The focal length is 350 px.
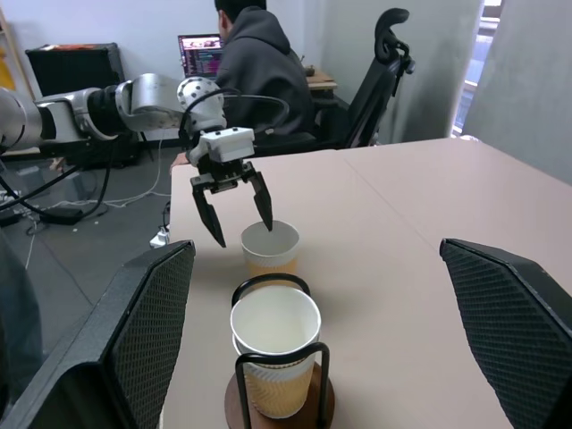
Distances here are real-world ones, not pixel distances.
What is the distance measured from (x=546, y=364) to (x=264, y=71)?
1229 mm

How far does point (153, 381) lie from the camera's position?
7.2 cm

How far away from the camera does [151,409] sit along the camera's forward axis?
0.071 meters

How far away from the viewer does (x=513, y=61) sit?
0.884 metres

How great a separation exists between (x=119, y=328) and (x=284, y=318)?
23.0 centimetres

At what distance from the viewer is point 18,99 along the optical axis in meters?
0.378

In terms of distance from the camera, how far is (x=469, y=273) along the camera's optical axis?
0.295 ft

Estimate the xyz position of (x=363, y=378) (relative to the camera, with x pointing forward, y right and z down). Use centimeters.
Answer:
(34.8, 8.2, 16.2)

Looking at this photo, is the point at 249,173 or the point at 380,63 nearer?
the point at 249,173

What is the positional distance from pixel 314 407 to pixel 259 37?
1187mm

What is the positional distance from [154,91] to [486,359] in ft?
1.373

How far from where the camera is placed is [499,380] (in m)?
0.077

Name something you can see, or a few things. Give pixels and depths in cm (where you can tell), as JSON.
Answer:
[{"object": "person", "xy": [260, 72], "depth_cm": 117.7}, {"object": "laptop", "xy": [201, 55]}]

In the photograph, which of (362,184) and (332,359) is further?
(362,184)

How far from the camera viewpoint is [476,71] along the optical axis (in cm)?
103.7

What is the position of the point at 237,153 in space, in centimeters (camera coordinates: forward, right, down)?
(37.6, -4.6, -6.6)

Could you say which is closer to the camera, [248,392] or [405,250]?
[248,392]

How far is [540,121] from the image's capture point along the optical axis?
33.07 inches
